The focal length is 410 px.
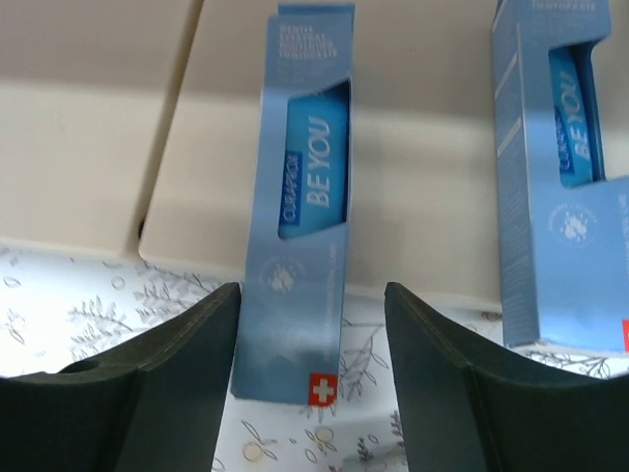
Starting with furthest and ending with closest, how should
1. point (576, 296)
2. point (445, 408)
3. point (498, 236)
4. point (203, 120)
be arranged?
point (203, 120) > point (498, 236) > point (576, 296) > point (445, 408)

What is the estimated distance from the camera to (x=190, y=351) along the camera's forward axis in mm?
93

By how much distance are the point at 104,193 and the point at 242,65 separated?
0.307ft

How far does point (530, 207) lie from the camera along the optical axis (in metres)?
0.146

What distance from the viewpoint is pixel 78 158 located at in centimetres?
20.0

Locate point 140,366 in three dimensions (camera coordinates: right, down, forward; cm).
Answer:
(-3.2, 2.4, 7.5)

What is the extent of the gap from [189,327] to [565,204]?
0.431 ft

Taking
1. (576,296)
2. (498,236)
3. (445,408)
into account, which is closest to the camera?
(445,408)

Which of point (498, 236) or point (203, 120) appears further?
point (203, 120)

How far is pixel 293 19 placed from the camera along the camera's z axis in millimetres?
169

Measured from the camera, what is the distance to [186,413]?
9.0 cm

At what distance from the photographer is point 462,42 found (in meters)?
0.204

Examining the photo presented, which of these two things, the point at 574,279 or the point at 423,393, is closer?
the point at 423,393

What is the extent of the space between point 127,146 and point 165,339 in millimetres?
140

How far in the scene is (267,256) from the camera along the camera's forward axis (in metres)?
0.144

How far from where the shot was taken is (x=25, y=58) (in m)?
0.218

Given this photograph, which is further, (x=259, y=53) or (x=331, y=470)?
(x=259, y=53)

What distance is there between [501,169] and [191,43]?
0.554 feet

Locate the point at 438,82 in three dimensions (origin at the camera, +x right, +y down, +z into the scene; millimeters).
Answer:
(61, -75, 199)

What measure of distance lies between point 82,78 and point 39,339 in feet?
0.449

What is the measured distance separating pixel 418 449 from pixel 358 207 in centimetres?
10.6

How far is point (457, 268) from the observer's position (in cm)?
17.2

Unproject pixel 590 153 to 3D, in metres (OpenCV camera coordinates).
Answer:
(0.108, -0.032, 0.157)
